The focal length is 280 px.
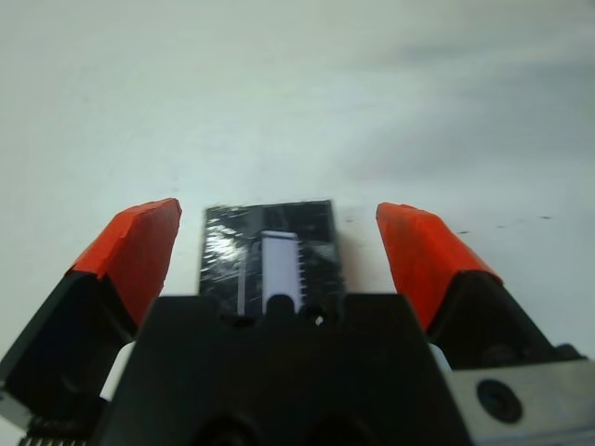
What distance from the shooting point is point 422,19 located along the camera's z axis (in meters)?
0.198

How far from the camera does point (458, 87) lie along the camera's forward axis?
16.4cm

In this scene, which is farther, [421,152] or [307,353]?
[421,152]

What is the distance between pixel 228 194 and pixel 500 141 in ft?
0.475

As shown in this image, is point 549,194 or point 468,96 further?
point 468,96

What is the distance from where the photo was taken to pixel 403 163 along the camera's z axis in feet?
0.475

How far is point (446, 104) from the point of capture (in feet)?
0.524

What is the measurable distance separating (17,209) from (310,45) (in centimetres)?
21.2

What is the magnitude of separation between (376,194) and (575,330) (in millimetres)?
93

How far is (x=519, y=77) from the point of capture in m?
0.163

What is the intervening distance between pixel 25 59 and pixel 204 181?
0.724 ft

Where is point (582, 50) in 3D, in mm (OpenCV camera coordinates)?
(197, -121, 169)

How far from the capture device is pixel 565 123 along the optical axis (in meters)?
0.145

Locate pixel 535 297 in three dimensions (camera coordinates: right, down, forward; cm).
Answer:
(10.1, 2.5, 10.9)

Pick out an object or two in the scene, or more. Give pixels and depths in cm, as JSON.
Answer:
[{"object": "glossy reflective lid", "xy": [269, 243], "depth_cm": 11.0}]

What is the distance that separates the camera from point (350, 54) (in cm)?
18.8

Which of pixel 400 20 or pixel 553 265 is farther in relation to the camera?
pixel 400 20

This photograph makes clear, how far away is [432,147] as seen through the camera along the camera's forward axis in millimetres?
147
